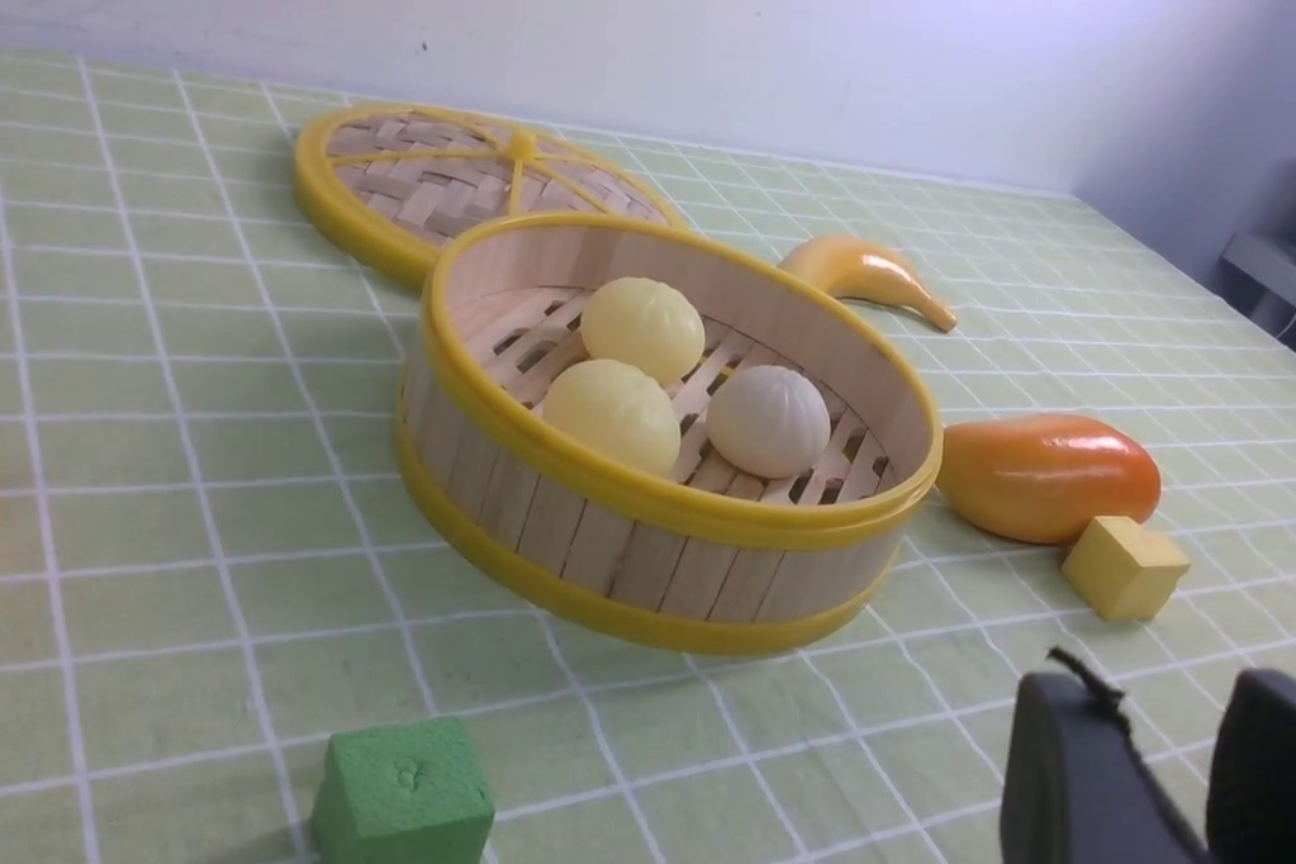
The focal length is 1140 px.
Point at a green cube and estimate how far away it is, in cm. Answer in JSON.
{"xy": [400, 806], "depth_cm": 28.5}
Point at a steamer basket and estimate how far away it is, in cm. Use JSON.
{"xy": [711, 559], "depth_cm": 38.8}
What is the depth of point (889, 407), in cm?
51.3
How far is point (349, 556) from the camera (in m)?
0.39
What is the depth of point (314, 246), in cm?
54.2
